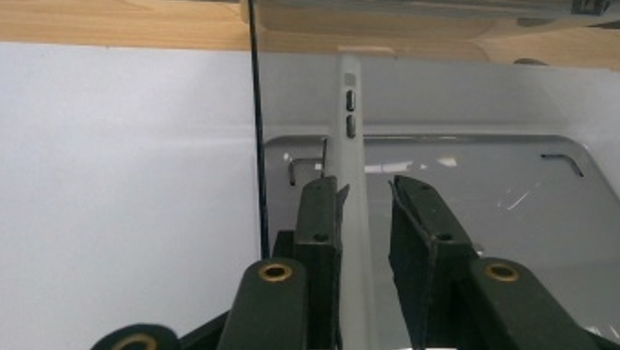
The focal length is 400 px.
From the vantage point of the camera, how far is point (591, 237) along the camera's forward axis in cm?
21.8

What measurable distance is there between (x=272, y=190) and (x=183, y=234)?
0.050 metres

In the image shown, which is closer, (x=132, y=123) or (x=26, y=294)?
(x=26, y=294)

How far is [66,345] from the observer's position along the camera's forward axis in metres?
0.157

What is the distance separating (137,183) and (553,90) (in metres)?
0.299

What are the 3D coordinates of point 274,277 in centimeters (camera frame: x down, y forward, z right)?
(1.9, 7.1, -0.6)

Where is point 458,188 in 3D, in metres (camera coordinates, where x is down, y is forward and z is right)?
(0.008, 0.229, 0.087)

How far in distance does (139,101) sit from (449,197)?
7.52 inches

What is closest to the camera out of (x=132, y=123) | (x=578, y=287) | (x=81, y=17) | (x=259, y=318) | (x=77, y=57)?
(x=259, y=318)

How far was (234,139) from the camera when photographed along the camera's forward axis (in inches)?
9.13

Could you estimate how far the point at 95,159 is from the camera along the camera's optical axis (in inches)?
8.37

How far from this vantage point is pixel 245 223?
0.200 m

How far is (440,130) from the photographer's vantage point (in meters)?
0.254

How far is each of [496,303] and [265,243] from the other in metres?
0.137

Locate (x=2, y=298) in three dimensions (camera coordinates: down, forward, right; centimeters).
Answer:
(5.1, 16.5, -12.7)

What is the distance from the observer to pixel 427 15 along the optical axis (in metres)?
0.185

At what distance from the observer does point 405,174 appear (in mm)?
231

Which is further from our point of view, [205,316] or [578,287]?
[578,287]

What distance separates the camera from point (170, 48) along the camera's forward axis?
0.304m

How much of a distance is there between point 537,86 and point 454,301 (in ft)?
0.926

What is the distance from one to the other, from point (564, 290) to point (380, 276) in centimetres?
9.8

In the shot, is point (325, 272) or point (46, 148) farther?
point (46, 148)

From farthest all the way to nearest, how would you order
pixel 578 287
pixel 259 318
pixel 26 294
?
pixel 578 287 → pixel 26 294 → pixel 259 318
